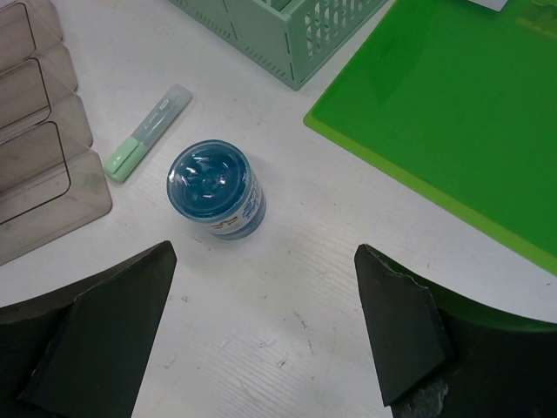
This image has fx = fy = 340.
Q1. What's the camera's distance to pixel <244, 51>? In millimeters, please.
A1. 357mm

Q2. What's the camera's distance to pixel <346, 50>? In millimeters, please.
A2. 348mm

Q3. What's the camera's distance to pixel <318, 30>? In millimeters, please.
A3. 308mm

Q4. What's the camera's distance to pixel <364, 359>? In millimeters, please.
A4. 265mm

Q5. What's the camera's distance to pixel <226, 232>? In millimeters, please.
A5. 274mm

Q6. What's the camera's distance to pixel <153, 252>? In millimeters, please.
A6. 128mm

